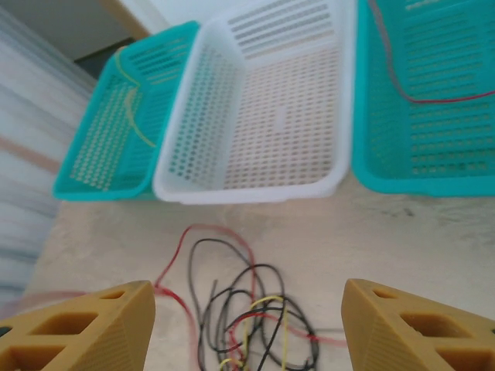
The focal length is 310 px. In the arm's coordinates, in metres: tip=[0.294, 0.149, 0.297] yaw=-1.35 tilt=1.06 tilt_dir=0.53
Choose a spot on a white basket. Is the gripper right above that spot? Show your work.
White basket: pixel (260, 125)
Going straight down, the gripper lands at: (381, 335)
Error right in the picture ≈ -0.125 m
Error up in the picture ≈ 0.313 m
Picture right, in the arm's axes = (cos(yaw), sin(yaw)) = (cos(-1.35), sin(-1.35)) = (0.219, -0.976)
Picture up, in the arm's axes = (-sin(yaw), cos(yaw)) = (0.976, 0.219)
Move = error right * picture right + error up * picture up = -0.125 * (0.219, -0.976) + 0.313 * (0.976, 0.219) = (0.278, 0.191) m
Target = tip + move = (0.294, 0.149) + (0.278, 0.191) = (0.572, 0.340) m
Length of the move = sqrt(0.278^2 + 0.191^2) = 0.337 m
Lined up (within 0.02 m)? 0.337 >= 0.02, so no
